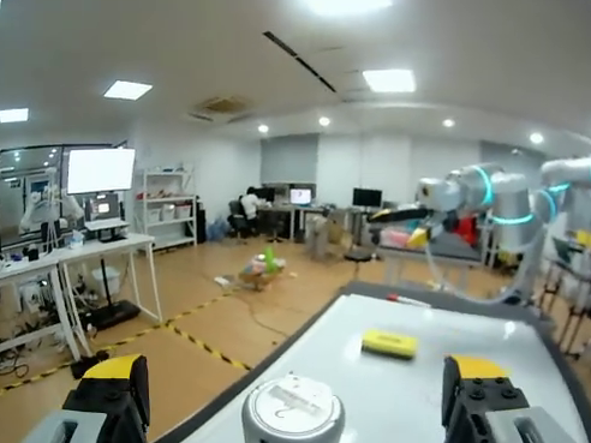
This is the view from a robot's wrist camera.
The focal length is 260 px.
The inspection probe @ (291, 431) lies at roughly 7.5 cm from the camera.
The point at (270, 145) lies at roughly 562.8 cm from the camera.
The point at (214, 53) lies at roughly 227.1 cm from the camera.
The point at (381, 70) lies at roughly 256.3 cm from the camera.
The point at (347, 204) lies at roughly 514.1 cm from the camera.
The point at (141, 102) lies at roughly 322.1 cm from the camera.
